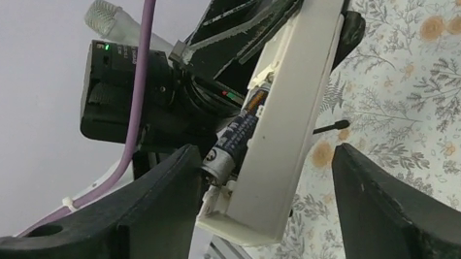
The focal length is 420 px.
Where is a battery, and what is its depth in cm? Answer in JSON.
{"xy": [223, 159], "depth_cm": 14.7}
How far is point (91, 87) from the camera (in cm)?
27.8
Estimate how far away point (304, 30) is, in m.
0.168
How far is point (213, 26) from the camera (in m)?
0.227
